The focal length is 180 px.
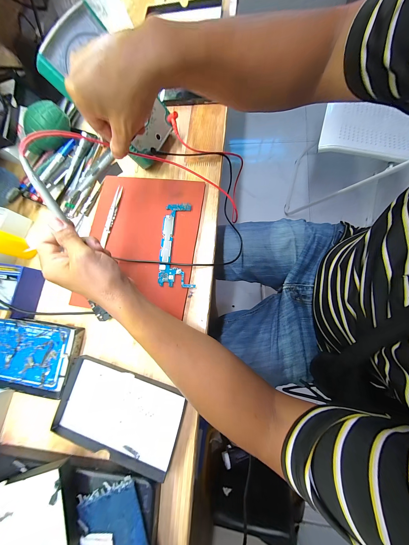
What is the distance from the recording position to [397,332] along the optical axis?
19.7cm

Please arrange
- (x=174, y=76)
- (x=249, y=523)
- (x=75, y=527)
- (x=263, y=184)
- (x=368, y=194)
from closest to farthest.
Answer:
(x=174, y=76) → (x=75, y=527) → (x=249, y=523) → (x=368, y=194) → (x=263, y=184)

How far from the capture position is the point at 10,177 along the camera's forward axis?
1.203 feet

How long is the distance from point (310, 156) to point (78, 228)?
4.369 feet

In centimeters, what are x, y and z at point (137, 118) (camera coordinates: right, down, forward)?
(-7.5, -17.3, 20.0)

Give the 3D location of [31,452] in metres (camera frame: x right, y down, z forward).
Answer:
(-0.250, 0.260, 0.257)

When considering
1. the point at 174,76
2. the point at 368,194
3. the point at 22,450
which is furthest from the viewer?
the point at 368,194

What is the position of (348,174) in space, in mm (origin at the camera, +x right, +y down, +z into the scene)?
(824, -560, 1020)

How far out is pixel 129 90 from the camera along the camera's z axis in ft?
0.577

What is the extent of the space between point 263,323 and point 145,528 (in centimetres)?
36.2

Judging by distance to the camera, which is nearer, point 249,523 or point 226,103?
point 226,103

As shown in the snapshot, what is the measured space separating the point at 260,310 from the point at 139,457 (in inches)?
14.58

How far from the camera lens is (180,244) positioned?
298 millimetres

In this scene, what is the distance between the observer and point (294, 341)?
0.393 meters

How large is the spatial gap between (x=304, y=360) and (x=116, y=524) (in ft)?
1.270

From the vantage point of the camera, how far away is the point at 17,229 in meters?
0.334

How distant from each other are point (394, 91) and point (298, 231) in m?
0.230

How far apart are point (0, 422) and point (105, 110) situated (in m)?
0.465

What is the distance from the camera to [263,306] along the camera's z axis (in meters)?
0.487

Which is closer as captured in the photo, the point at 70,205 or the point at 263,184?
the point at 70,205

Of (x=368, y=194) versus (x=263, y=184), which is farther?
(x=263, y=184)

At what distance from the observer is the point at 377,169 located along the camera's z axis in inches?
37.32

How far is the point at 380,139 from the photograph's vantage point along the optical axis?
600 millimetres
